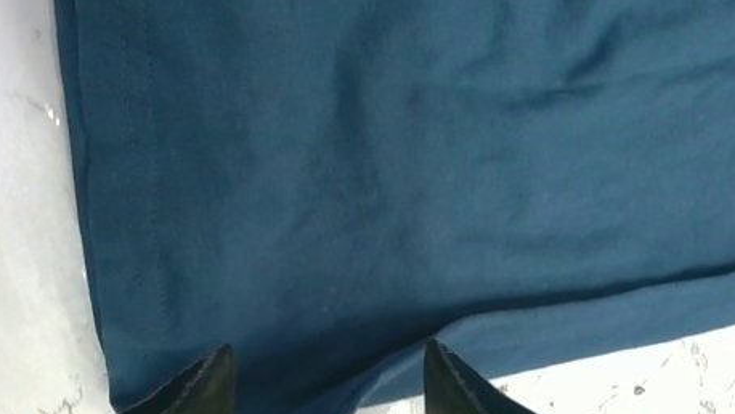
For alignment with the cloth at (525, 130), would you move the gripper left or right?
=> right
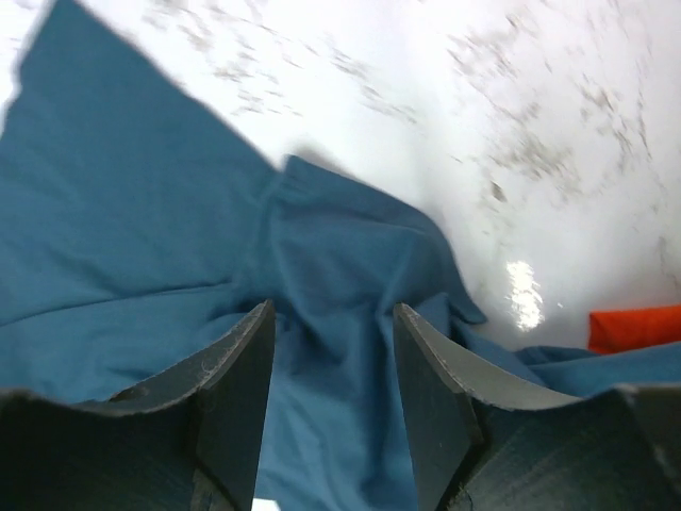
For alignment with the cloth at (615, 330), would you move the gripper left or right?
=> right
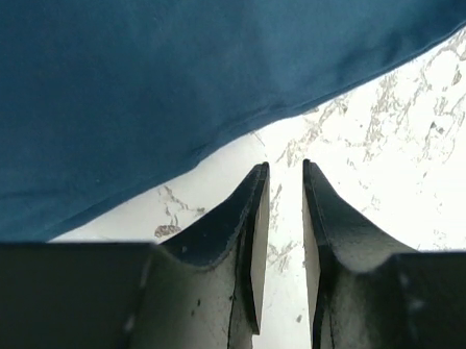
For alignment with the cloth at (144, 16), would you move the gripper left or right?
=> left
